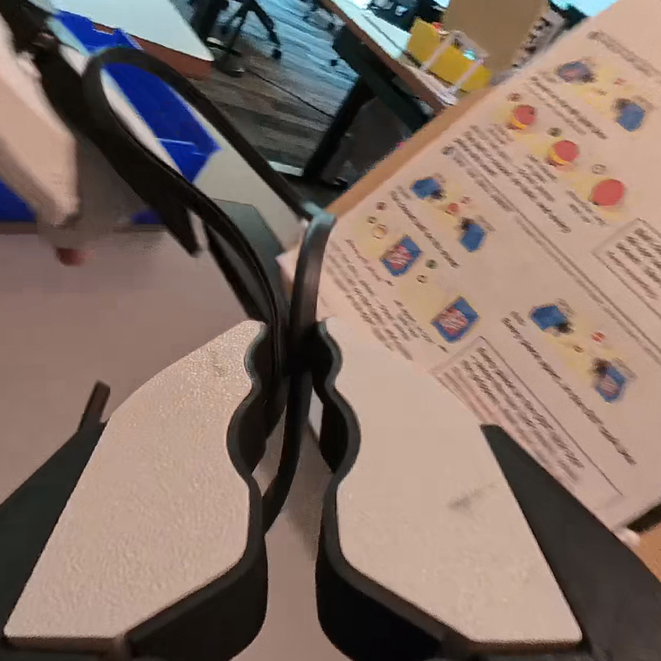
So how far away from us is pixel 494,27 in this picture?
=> about 186.4 centimetres
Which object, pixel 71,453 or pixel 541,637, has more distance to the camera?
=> pixel 71,453
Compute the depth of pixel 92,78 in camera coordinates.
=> about 20.1 centimetres
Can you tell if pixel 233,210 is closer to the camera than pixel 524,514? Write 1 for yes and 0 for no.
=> 0
